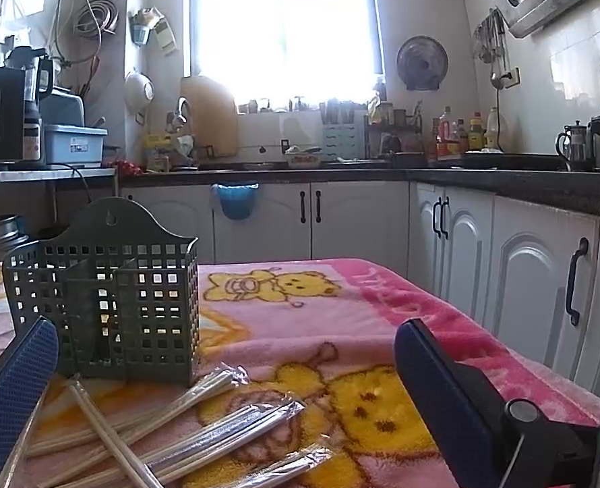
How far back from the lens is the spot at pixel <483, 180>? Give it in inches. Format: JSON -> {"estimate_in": 33.1}
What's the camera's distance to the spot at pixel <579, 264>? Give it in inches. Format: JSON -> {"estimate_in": 19.8}
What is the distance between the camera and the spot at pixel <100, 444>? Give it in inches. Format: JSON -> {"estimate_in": 9.5}
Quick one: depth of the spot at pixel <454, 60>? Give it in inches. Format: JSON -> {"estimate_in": 80.8}
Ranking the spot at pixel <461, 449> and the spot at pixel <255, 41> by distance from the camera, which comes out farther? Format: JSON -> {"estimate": "spot at pixel <255, 41>"}
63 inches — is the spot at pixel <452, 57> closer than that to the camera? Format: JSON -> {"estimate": false}
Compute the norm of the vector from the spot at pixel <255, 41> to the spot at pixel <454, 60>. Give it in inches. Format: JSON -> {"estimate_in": 45.9}
